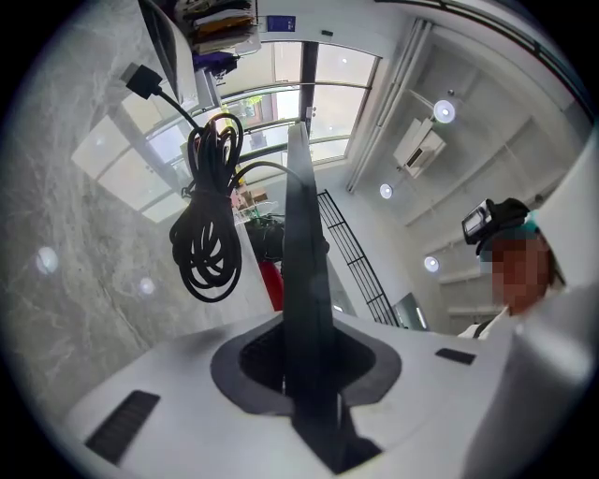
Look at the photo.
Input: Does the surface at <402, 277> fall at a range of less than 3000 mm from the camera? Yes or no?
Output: No.
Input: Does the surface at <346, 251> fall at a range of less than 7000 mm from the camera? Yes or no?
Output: Yes.
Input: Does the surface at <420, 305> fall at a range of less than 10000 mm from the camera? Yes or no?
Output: Yes.
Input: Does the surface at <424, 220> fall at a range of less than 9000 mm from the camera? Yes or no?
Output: Yes.
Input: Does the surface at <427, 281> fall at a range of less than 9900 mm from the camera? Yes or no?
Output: Yes.
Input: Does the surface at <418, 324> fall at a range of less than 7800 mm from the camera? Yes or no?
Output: Yes.
